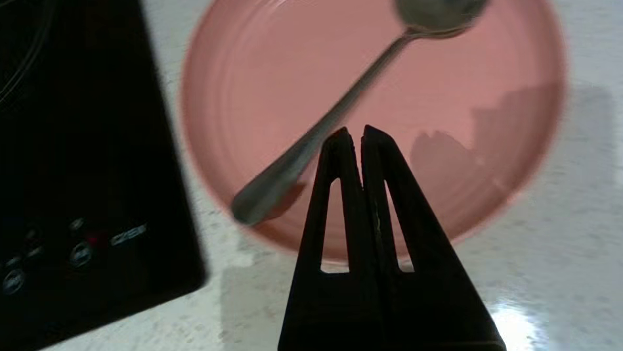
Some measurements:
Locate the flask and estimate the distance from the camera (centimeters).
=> Flask not found
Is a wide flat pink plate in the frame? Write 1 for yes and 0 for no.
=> 1
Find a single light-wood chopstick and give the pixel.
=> Single light-wood chopstick not visible
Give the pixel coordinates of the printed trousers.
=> Printed trousers not found
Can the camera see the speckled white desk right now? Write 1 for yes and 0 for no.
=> 1
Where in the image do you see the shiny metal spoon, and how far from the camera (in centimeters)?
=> x=356, y=87, 23.8 cm
